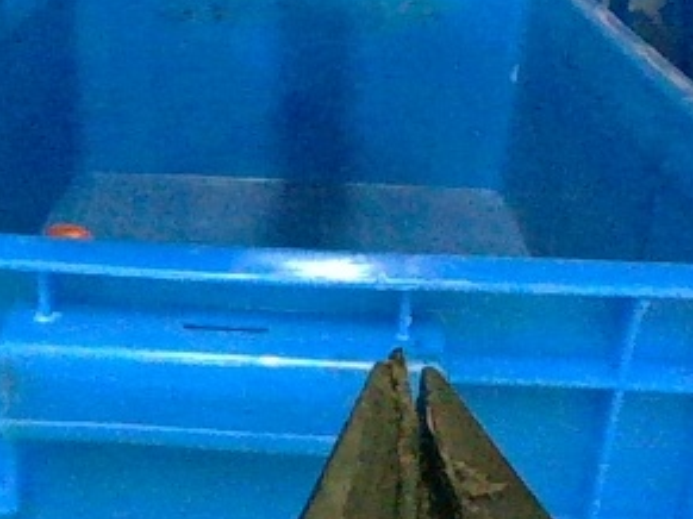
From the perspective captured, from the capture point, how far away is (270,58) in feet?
2.032

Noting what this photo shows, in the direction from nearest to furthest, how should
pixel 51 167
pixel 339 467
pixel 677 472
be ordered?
pixel 339 467 < pixel 677 472 < pixel 51 167

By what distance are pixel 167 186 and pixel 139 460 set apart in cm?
40.7

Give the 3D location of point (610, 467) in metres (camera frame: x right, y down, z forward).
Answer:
(0.068, 0.053, 0.256)

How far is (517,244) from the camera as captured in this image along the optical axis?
0.594m

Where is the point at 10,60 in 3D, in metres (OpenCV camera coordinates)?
(-0.183, -0.108, 0.504)

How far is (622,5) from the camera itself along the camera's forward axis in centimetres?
93.4

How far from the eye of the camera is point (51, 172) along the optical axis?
585mm

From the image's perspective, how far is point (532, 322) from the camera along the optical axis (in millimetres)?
231

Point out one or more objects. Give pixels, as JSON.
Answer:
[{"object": "small orange cap", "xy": [67, 232]}]

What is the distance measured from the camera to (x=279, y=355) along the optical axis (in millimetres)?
223

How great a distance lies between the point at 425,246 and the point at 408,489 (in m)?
0.515

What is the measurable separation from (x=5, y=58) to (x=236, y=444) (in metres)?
0.344

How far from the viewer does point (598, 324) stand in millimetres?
232

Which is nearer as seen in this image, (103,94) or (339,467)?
(339,467)

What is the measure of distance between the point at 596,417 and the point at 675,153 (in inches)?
5.77

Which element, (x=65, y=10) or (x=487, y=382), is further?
(x=65, y=10)

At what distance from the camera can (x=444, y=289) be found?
22.4 centimetres
